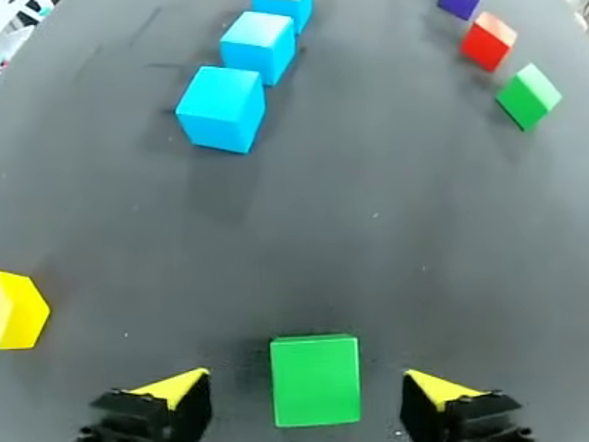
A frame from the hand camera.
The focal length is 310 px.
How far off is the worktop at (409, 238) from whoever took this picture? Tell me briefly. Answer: The worktop at (409, 238) sits about 13.6 cm away.
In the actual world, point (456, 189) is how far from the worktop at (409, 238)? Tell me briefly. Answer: Roughly 4.0 cm in a straight line.
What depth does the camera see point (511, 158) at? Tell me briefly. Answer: Maybe 15.2 cm.
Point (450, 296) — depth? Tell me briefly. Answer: Roughly 12.8 cm.
